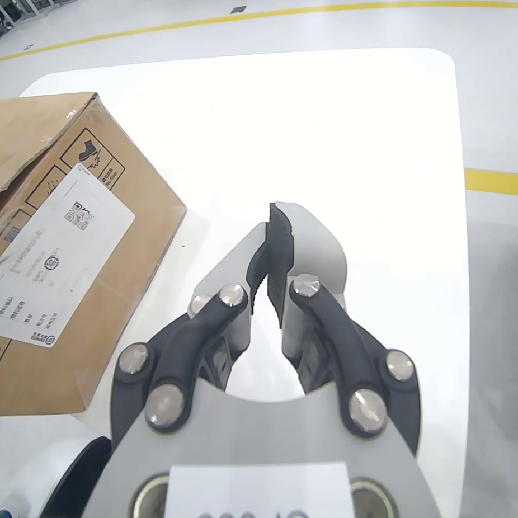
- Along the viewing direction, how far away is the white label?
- 7 inches
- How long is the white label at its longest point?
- 5 inches
